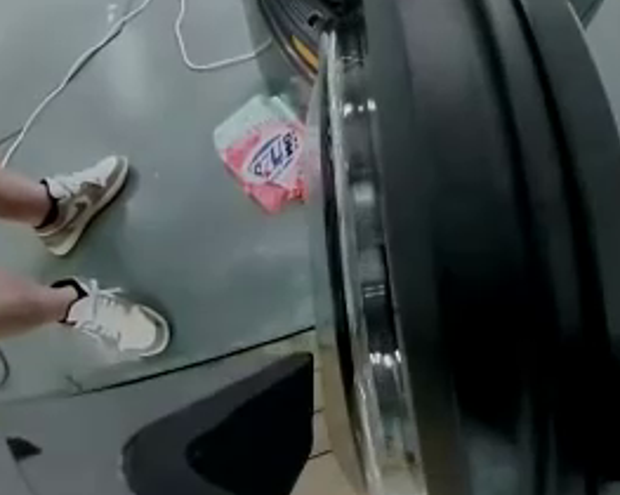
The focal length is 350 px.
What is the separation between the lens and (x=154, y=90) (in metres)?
1.00

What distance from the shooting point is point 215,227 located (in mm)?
856

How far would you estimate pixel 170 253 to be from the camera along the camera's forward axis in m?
0.86

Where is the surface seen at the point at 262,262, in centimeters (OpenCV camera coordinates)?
(-10.1, 3.3, 81.8)

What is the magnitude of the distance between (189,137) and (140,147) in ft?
0.46

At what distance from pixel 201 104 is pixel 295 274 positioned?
0.53m

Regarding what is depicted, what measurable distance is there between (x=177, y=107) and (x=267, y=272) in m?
0.53

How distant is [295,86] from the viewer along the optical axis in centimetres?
76.4

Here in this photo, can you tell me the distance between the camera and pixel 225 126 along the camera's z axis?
0.87 meters

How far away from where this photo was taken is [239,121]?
85.7 centimetres

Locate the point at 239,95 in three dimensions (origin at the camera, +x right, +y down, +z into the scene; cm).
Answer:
(-20.9, -39.6, 95.7)

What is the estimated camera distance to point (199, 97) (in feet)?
3.20

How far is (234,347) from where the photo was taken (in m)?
0.78

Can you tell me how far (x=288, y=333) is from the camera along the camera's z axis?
77.0 cm

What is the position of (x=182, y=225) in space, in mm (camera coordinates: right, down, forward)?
(-294, -46, 872)

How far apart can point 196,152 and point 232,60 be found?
1.005ft
